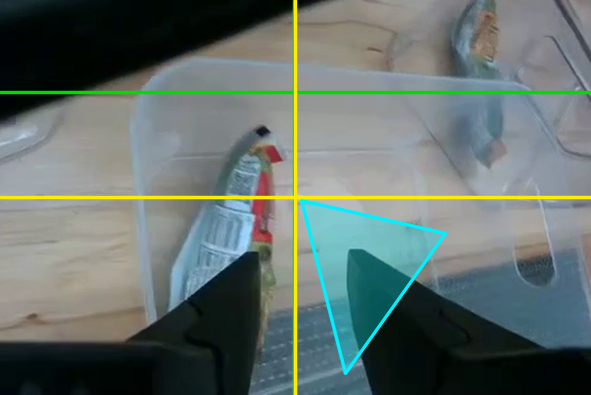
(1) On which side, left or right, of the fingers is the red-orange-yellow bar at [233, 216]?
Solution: Left.
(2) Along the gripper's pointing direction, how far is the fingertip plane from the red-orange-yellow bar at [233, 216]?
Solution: Approximately 5.5 cm.
